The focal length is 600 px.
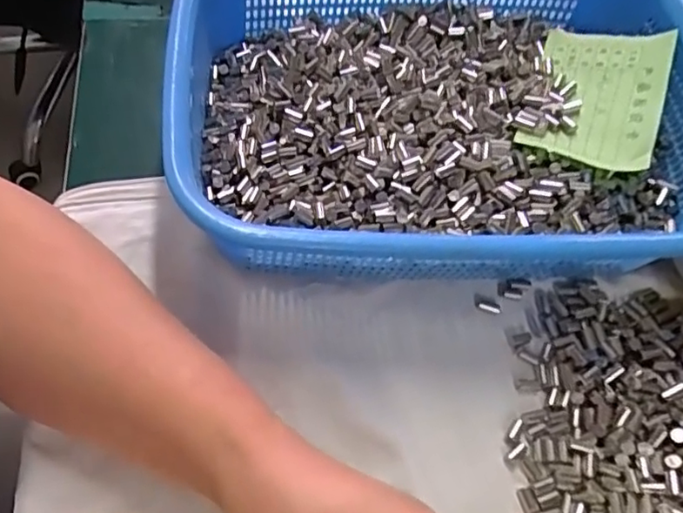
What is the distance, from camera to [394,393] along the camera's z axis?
31.4 cm

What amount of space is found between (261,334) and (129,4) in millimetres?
272

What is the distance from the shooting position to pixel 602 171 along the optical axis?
35.3 centimetres

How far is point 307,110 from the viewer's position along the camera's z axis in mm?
346

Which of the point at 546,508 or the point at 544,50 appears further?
the point at 544,50

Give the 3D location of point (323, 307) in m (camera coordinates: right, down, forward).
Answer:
(-0.012, 0.027, 0.325)

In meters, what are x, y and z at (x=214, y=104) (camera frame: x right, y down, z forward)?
(-0.077, -0.090, 0.351)

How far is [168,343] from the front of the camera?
248mm

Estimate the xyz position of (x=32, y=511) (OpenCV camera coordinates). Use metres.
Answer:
(-0.141, 0.117, 0.254)

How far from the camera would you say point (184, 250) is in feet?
1.05

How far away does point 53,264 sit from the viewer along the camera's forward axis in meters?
0.25

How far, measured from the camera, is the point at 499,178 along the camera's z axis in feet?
1.12

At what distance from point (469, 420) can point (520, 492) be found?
0.123ft

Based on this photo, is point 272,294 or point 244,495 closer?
point 244,495

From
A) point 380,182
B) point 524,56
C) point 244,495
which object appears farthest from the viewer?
point 524,56

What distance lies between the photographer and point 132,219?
12.88 inches

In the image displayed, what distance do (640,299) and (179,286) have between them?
248 millimetres

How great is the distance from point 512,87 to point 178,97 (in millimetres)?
192

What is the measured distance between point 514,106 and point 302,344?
0.18m

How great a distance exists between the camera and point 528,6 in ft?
1.33

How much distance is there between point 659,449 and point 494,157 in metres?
0.16

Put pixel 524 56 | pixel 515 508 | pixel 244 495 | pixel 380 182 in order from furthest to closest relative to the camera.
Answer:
pixel 524 56 → pixel 380 182 → pixel 515 508 → pixel 244 495

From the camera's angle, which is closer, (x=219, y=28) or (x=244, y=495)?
(x=244, y=495)
